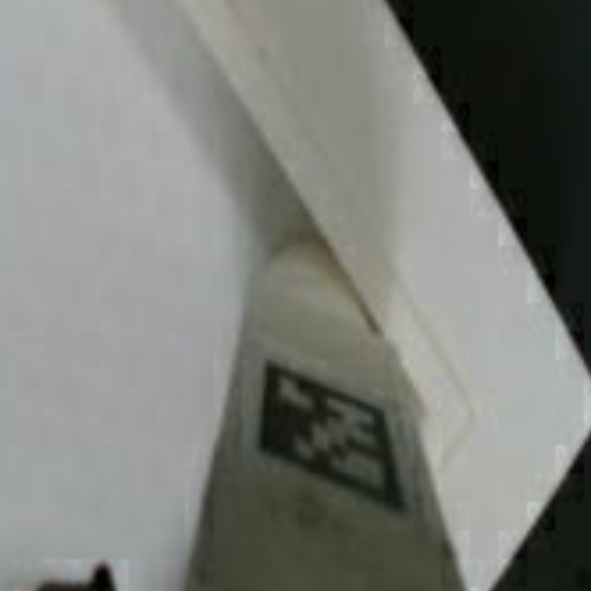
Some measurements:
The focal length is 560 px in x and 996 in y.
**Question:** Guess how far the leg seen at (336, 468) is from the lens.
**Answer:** Roughly 3.0 inches.

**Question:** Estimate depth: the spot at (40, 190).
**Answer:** Roughly 5.7 inches.

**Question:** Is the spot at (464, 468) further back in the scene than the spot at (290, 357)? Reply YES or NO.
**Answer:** YES.

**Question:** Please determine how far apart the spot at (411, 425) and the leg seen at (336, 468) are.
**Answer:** Roughly 0.9 inches.

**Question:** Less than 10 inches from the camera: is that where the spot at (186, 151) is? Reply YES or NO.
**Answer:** YES.

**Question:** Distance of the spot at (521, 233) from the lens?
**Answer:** Roughly 5.7 inches.

